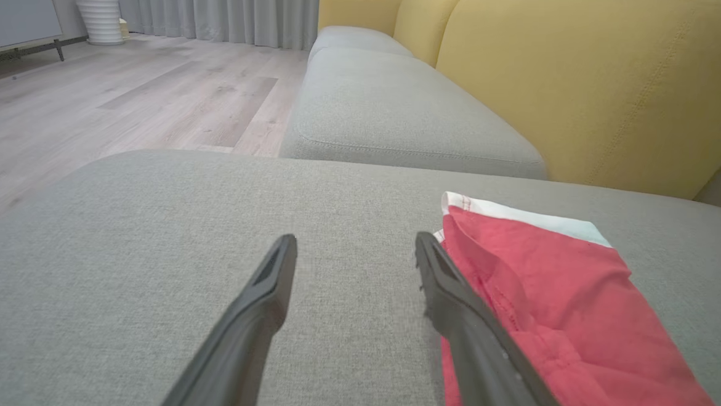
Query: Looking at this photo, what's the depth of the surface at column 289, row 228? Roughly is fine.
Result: Close to 268 millimeters.
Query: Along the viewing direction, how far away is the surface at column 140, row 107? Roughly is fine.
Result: Depth: 1443 millimeters.
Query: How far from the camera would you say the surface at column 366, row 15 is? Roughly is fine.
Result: About 2490 millimeters from the camera.
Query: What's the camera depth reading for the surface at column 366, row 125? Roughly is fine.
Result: Depth: 601 millimeters.
